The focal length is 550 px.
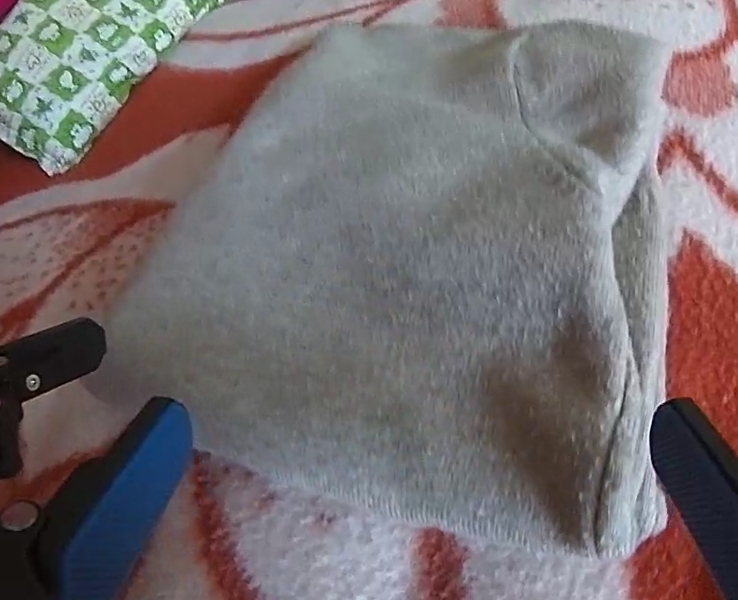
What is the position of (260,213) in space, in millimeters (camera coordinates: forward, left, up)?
(223, 46, 35)

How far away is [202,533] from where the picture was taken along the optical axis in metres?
0.189

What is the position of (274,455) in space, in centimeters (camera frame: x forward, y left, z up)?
(17.6, 3.2, -5.2)

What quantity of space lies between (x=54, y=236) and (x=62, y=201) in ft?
0.170

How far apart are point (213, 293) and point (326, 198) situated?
59 mm

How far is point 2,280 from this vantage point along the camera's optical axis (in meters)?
0.352

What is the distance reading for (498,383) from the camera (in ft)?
0.530

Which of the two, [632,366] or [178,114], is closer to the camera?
[632,366]

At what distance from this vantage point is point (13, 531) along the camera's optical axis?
0.212 feet

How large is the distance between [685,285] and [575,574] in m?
0.137

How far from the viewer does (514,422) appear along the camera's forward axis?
6.03 inches

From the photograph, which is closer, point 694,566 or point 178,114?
point 694,566

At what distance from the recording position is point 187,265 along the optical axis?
0.714 feet

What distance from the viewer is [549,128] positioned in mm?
226

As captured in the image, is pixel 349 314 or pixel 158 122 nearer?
pixel 349 314

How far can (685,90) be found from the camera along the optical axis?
280mm

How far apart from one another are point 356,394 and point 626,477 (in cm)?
8.7
